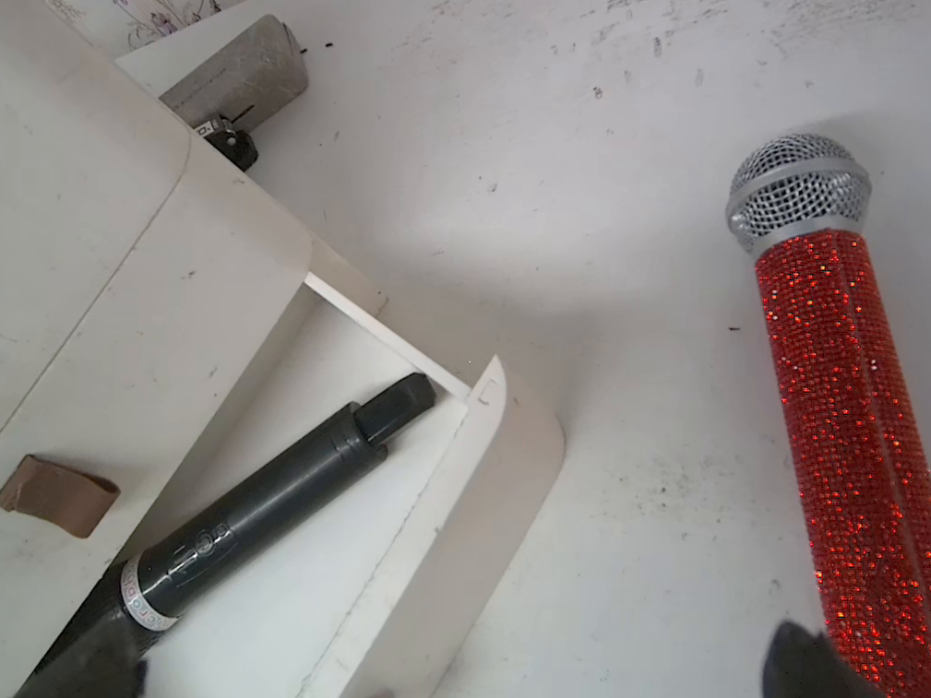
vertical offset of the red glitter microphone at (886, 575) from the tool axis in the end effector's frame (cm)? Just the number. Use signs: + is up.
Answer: -6.6
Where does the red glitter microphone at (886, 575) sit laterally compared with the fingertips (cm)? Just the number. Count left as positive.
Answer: -13.5
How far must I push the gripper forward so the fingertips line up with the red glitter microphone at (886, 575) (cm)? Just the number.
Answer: 7.4
